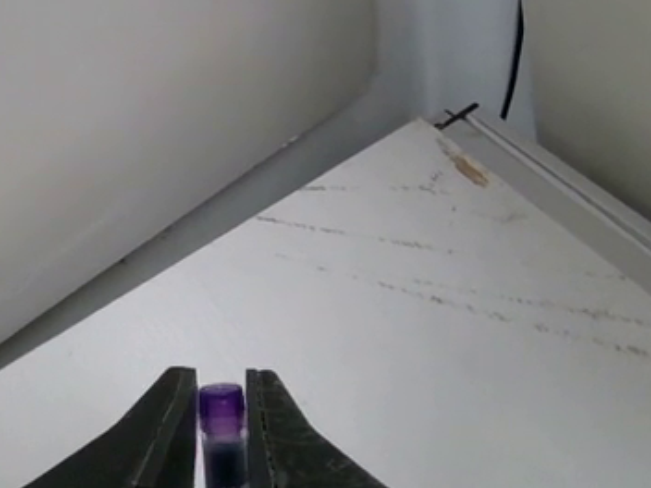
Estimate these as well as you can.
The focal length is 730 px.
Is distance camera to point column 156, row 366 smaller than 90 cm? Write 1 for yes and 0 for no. 1
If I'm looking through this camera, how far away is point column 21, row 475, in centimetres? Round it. 36 cm.
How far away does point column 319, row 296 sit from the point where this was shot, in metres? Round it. 0.41 m.
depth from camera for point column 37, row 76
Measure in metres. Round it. 0.39 m.
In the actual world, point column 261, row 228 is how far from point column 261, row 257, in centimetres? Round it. 2 cm.
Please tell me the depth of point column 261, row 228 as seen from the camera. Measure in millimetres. 445 mm.
